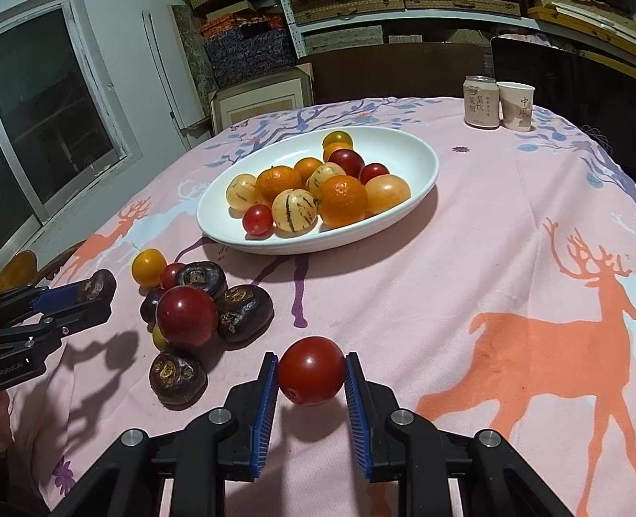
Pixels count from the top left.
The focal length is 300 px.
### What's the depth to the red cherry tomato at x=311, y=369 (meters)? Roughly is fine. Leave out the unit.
0.10

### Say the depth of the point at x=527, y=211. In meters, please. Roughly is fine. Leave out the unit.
0.23

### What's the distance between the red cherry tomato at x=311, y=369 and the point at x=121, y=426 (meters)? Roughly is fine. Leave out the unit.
0.16

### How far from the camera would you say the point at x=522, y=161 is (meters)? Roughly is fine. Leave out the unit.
0.30

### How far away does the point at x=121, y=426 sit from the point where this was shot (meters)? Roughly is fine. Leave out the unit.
0.15

